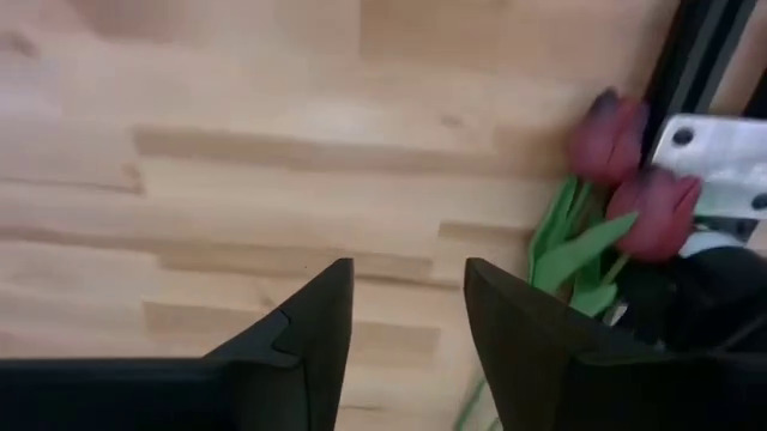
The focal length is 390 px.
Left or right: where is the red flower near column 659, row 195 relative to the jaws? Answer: right
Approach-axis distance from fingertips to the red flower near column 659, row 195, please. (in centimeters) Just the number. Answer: 8
